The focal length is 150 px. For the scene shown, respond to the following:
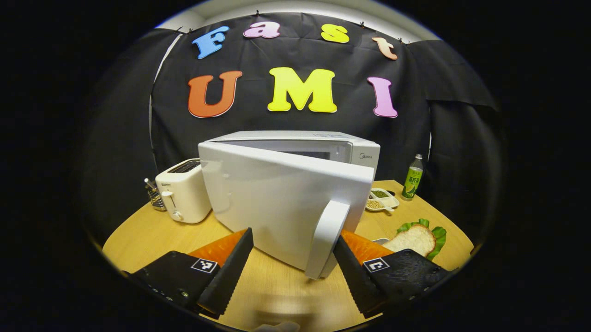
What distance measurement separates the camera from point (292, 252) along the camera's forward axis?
0.199 m

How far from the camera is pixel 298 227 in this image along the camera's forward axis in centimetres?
16.7

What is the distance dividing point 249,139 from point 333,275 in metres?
0.350

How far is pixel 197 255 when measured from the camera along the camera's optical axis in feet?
0.247

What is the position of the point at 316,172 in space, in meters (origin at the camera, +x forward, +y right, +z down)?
(0.133, 0.019, 0.004)

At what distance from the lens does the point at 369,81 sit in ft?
1.952

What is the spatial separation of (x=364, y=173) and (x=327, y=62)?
800 mm

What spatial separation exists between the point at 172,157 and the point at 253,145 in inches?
25.90

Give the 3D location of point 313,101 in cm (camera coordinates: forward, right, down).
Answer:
(63.6, 9.2, -36.3)

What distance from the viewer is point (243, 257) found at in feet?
0.337

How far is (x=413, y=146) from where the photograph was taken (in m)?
0.655

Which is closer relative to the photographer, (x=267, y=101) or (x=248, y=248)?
(x=248, y=248)

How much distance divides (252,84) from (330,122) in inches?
17.16

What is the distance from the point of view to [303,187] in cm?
14.5

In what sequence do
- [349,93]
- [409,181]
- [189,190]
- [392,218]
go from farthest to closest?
[349,93], [409,181], [392,218], [189,190]

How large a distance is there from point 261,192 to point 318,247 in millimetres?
101

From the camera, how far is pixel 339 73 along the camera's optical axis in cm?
59.7

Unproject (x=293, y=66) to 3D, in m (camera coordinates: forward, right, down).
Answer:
(0.571, -0.003, -0.582)

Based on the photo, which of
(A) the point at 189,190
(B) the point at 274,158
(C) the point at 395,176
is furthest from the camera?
(C) the point at 395,176

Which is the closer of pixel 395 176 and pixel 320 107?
pixel 320 107

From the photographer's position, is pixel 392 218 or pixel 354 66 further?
pixel 354 66

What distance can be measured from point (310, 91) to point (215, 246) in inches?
29.01

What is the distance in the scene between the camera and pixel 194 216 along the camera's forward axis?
1.016 feet
